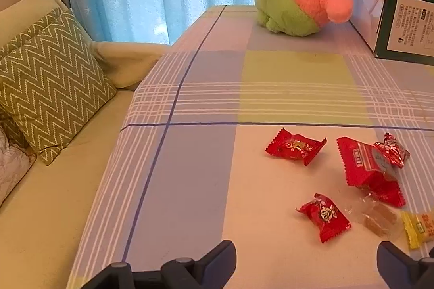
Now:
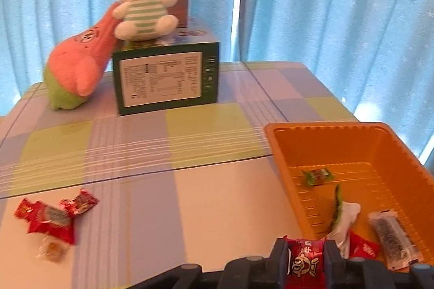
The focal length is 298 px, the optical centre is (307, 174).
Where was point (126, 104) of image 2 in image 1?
[388, 46]
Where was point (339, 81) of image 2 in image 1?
out of view
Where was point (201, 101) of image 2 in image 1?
out of view
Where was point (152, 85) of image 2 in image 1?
[424, 34]
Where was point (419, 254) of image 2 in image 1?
out of view
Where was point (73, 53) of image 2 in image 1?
out of view
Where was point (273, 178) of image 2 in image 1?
out of view
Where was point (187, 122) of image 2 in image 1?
out of view
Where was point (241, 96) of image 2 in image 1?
out of view
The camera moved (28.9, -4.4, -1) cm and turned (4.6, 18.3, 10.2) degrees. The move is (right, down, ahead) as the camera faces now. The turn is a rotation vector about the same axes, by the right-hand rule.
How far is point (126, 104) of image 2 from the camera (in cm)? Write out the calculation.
Same point in image 1: (388, 46)
Lens distortion: too large to triangulate
Depth by eye ≈ 46.9 cm
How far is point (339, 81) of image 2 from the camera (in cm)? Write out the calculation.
Same point in image 1: out of view, so can't triangulate
Depth by eye ≈ 92.6 cm
